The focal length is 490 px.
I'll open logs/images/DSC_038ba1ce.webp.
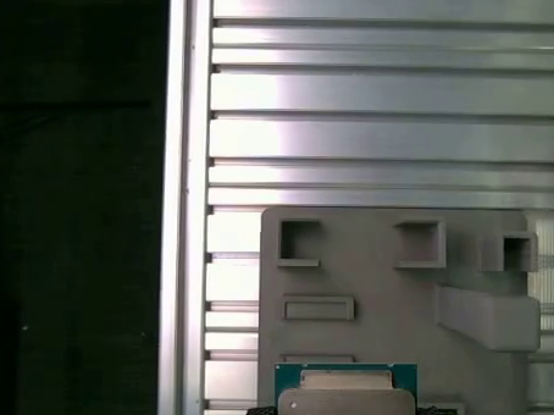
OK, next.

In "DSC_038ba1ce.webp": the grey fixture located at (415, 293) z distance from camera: 382 millimetres.
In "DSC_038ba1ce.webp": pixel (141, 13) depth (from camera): 1318 millimetres.
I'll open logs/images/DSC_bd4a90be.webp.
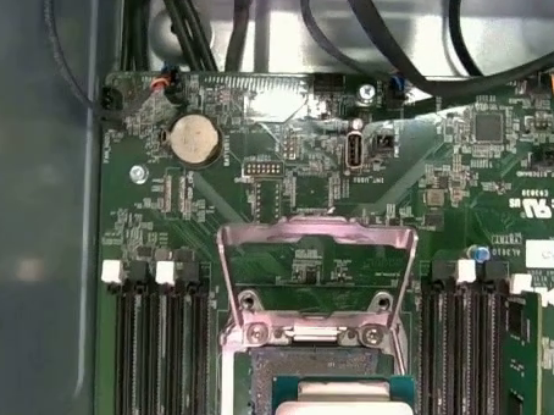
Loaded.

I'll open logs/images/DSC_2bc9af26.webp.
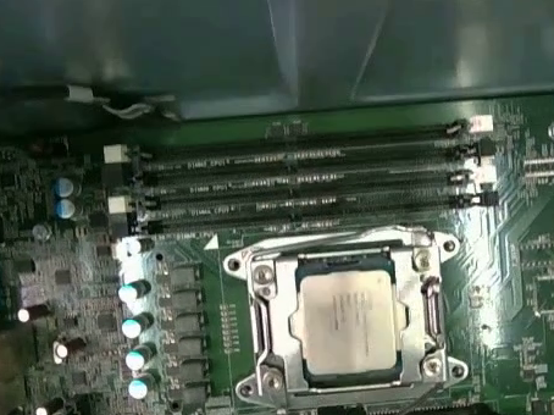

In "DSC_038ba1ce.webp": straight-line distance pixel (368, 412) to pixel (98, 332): 1222 millimetres.
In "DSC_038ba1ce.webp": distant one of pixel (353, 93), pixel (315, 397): Pixel (353, 93).
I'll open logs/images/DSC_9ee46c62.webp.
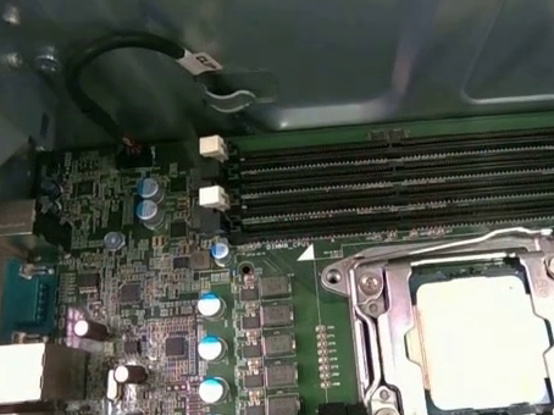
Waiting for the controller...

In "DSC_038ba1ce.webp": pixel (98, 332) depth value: 1239 millimetres.
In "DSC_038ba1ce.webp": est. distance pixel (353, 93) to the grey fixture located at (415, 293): 175 millimetres.
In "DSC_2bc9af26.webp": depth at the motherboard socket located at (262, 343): 207 millimetres.
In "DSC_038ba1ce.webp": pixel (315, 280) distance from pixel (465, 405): 157 millimetres.
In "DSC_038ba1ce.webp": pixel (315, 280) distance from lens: 389 millimetres.
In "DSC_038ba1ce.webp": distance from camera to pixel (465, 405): 369 millimetres.
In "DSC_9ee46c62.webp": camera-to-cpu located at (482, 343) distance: 156 millimetres.
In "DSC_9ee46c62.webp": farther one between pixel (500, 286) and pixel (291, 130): Pixel (291, 130).
